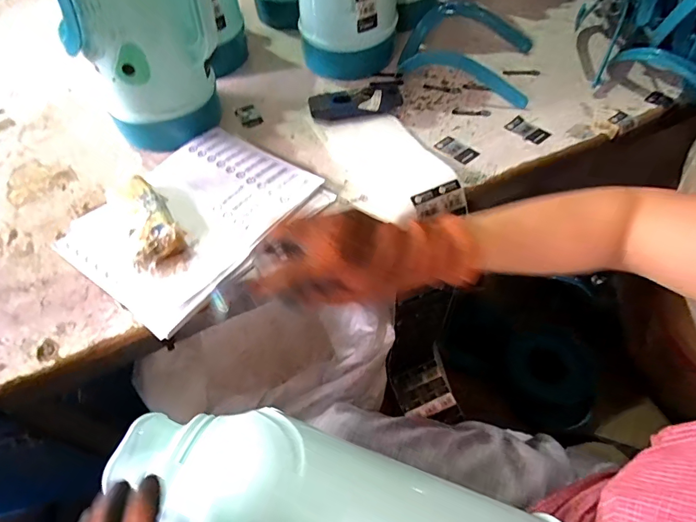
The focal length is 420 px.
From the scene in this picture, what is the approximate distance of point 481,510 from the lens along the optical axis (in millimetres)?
325

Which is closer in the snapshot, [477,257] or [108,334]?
[477,257]

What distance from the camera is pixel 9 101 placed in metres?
0.660

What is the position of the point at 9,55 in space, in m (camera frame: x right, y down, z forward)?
(-0.643, -0.390, 0.744)

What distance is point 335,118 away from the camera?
2.012 feet

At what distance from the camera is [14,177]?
21.68 inches

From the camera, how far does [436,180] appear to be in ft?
1.686

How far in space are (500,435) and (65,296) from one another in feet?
1.624

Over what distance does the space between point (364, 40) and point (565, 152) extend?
1.086 ft

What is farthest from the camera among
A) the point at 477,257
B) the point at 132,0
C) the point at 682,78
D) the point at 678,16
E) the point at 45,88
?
the point at 45,88

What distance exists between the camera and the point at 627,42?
26.86 inches

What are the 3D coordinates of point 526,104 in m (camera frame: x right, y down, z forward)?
(0.252, -0.223, 0.613)

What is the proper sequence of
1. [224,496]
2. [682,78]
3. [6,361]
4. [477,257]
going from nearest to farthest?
1. [224,496]
2. [477,257]
3. [6,361]
4. [682,78]

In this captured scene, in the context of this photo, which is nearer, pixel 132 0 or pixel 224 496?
pixel 224 496

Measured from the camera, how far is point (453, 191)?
513mm

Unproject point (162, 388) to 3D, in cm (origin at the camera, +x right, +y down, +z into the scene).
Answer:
(-24.2, 16.6, 52.4)

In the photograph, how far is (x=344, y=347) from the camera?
0.617m

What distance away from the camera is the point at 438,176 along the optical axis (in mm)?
518

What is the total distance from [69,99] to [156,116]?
0.245 meters

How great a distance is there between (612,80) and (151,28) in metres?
0.664

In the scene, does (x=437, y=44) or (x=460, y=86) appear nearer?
(x=460, y=86)

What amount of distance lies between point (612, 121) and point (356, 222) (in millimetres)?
474

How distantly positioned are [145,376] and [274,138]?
0.373m
